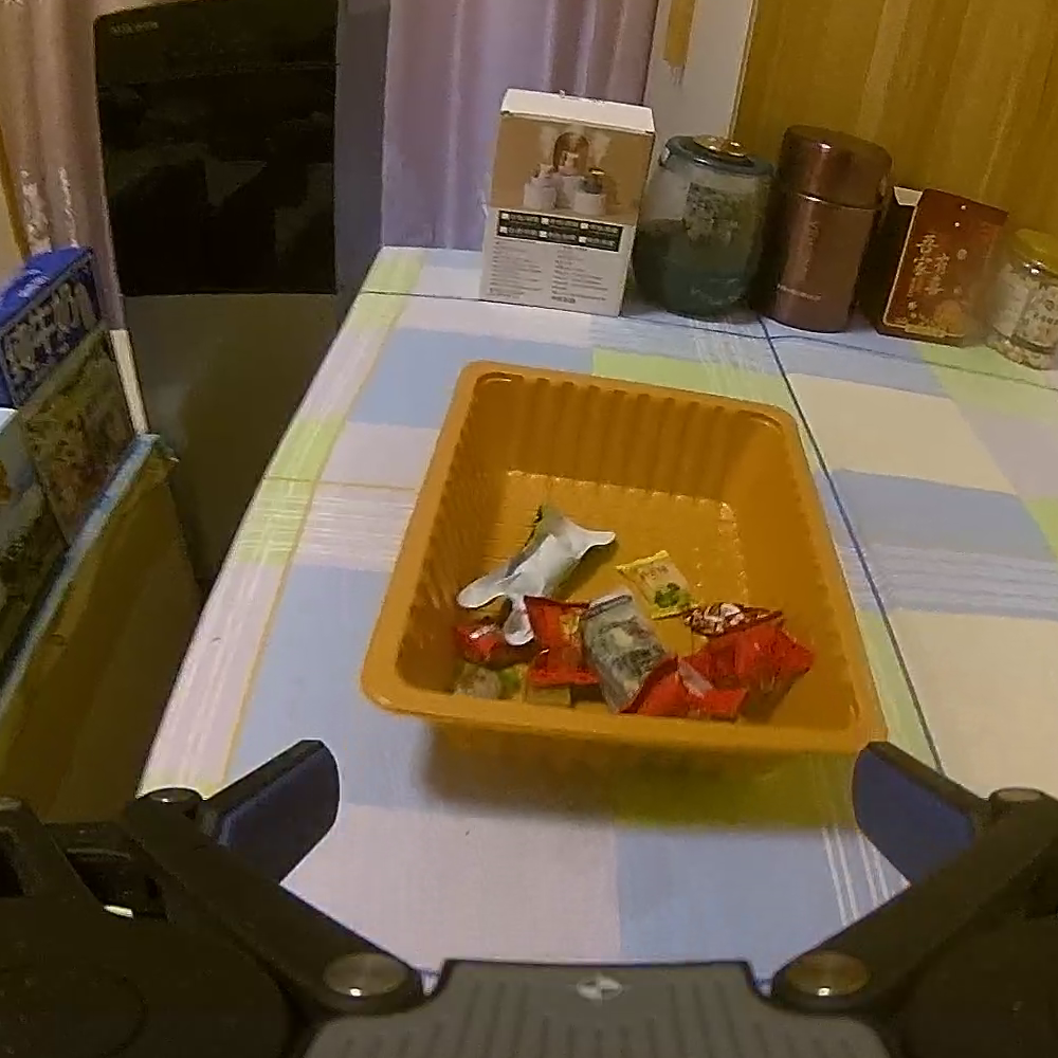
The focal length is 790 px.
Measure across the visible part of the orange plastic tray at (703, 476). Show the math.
Physical size ≈ 21.5 cm
Opposite edges: (404, 538), (852, 606)
Size in pixels = sqrt((852 - 404)^2 + (606 - 538)^2) = 453 px
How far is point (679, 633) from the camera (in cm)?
42.6
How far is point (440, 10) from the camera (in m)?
1.286
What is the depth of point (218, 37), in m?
0.654
